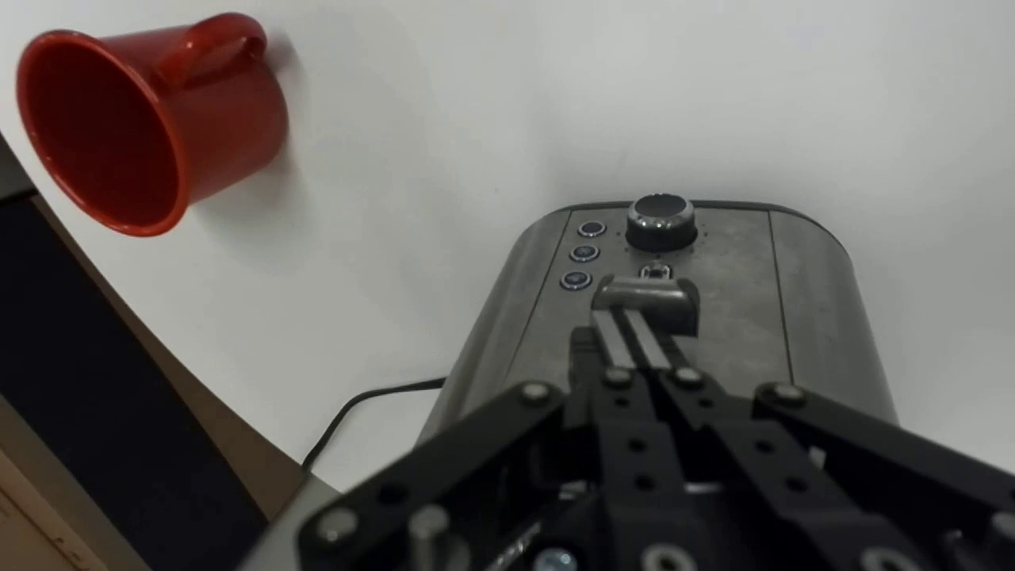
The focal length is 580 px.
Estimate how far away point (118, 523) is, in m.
0.697
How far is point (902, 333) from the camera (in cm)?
27.5
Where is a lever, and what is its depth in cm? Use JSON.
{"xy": [663, 292], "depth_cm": 18.3}
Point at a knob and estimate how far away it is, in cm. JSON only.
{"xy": [660, 226], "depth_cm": 22.4}
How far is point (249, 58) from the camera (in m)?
0.297
